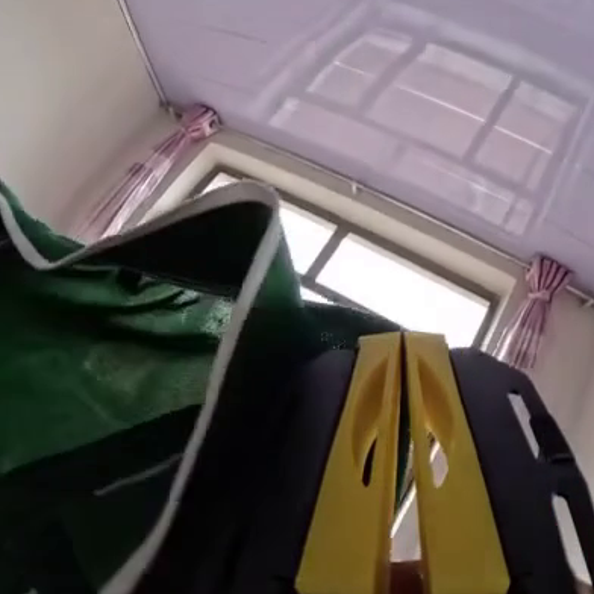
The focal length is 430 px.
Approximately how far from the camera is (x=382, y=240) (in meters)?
3.334

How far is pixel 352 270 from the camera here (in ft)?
10.807

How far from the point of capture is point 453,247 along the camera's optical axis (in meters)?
3.030

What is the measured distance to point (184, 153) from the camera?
3.796 m

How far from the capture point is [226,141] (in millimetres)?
3802

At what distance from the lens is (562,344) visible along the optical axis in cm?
262.8

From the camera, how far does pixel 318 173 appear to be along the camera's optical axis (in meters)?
3.500

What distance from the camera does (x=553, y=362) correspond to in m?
2.579

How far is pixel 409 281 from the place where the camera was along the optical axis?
3.201 m

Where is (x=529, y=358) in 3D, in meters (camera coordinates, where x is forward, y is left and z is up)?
(2.443, -1.487, -0.384)
